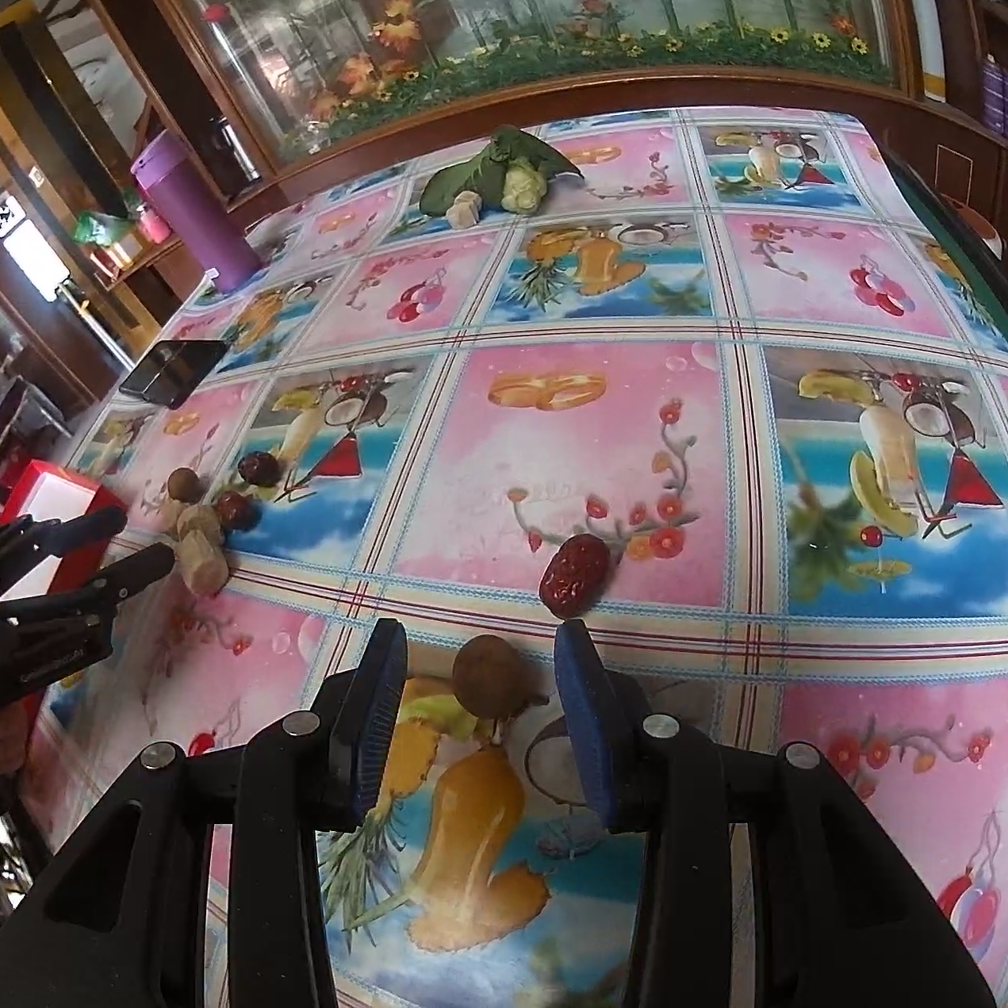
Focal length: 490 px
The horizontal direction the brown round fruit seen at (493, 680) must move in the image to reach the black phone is left.
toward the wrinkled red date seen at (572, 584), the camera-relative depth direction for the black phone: closer
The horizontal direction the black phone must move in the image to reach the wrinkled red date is right.
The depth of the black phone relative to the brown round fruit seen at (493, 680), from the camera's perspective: farther.
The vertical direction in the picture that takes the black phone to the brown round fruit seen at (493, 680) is down.
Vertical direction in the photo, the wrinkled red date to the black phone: up.
